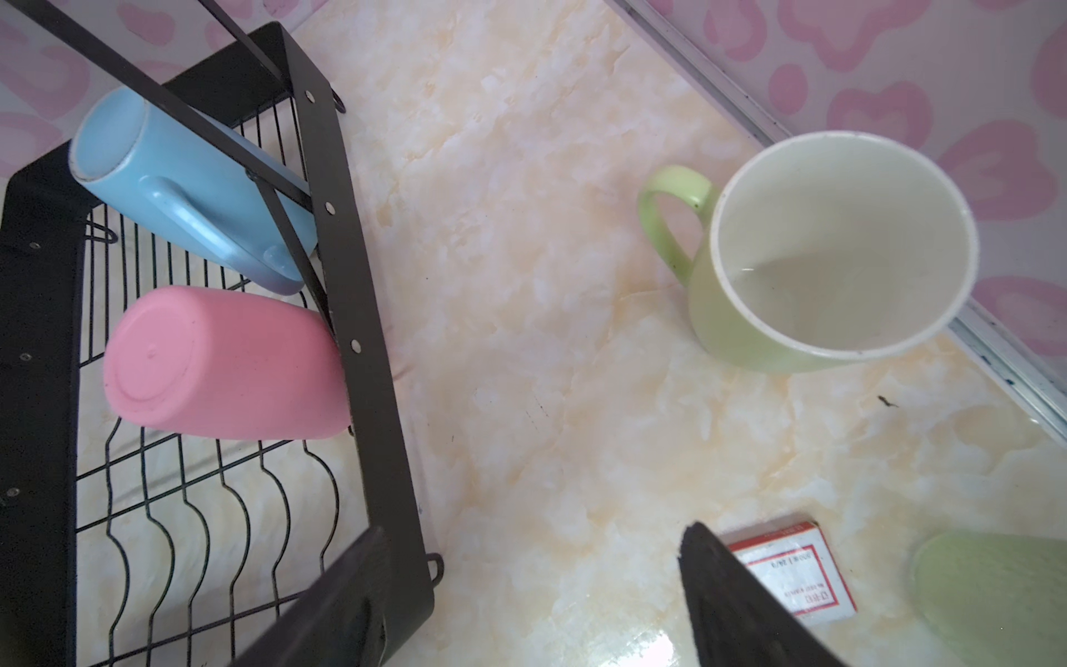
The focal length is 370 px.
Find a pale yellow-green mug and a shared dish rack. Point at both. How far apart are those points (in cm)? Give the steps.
Pale yellow-green mug: pixel (798, 251), depth ≈ 20.6 cm
Shared dish rack: pixel (183, 549), depth ≈ 26.8 cm
Offset across the image ≈ 44.0 cm
Depth offset = 26.8 − 20.6 = 6.2 cm
Distance = √(offset across the image² + depth offset²) = √(44.0² + 6.2²) = 44.4 cm
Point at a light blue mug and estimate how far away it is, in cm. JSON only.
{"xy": [139, 158], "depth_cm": 19.0}
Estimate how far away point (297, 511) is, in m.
0.251
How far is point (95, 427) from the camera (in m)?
0.307
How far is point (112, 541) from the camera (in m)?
0.280
